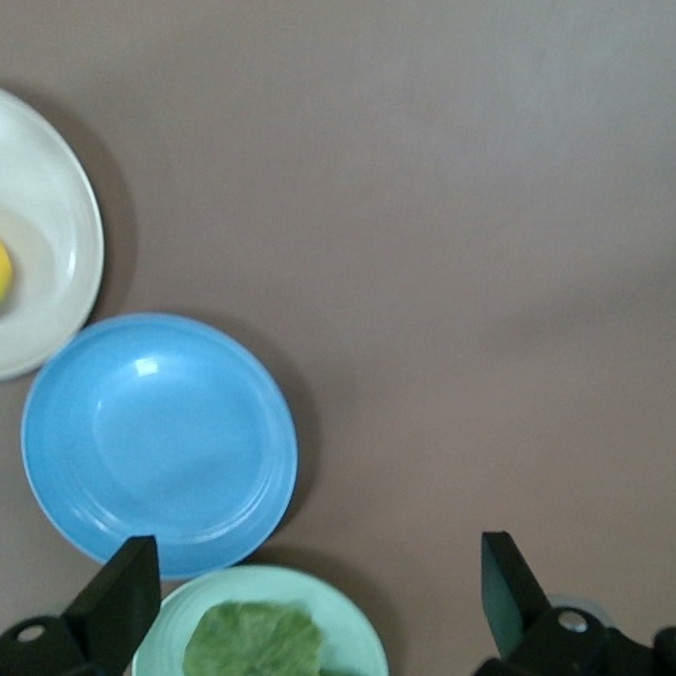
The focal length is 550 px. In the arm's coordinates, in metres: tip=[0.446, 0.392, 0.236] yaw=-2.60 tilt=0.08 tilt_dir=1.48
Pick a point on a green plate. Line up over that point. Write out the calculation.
Green plate: at (352, 648)
Spot straight below the gripper: (354, 367)
Gap right in the picture ≈ -0.004 m
Gap up in the picture ≈ -0.223 m
Picture right, in the arm's axes = (cos(yaw), sin(yaw)) = (cos(-2.60), sin(-2.60)) = (-0.857, -0.516)
Picture up, in the arm's axes = (-sin(yaw), cos(yaw)) = (0.516, -0.857)
Move = gap right × picture right + gap up × picture up = -0.004 × (-0.857, -0.516) + (-0.223) × (0.516, -0.857) = (-0.112, 0.193) m
New position = tip + move = (0.446, 0.392) + (-0.112, 0.193) = (0.334, 0.585) m
Distance to move = √((-0.112)² + 0.193²) = 0.223 m
Lined up before moving (within 0.02 m)? 0.223 ≥ 0.02, so no
